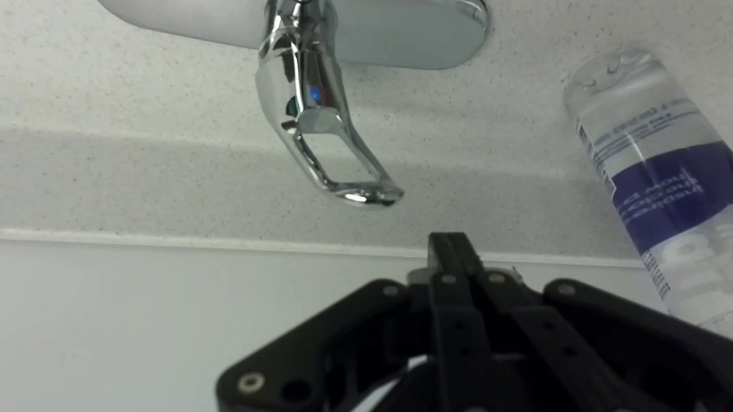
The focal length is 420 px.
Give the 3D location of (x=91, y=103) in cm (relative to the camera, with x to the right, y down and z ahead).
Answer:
(-21.8, -8.2, 33.2)

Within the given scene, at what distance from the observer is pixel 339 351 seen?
0.10 metres

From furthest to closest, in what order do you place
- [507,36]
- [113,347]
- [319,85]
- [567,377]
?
1. [507,36]
2. [113,347]
3. [319,85]
4. [567,377]

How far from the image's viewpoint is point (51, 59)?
29.8 cm

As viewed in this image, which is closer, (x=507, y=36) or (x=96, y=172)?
(x=507, y=36)

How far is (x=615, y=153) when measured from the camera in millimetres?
299

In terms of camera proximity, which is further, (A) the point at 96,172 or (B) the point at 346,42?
(A) the point at 96,172

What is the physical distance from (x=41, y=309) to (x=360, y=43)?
0.28 meters

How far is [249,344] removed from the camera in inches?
11.38

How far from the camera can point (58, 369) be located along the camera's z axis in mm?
261

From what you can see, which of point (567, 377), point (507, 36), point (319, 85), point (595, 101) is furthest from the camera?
point (595, 101)

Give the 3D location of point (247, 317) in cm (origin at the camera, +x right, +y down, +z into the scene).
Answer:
(-8.6, 7.9, 30.0)

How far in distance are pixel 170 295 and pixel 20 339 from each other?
0.09m

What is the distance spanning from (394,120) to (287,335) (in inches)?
11.21

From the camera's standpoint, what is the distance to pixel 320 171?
0.17m

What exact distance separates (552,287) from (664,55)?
0.30 metres

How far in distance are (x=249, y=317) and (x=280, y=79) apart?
0.17m

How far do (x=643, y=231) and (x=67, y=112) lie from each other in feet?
1.43

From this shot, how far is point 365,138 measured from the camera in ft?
1.24

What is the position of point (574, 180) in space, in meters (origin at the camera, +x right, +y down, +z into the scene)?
(0.212, -0.027, 0.432)

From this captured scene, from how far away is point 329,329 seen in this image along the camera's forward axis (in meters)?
0.10

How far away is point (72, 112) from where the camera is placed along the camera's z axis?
1.108ft

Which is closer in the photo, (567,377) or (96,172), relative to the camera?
(567,377)
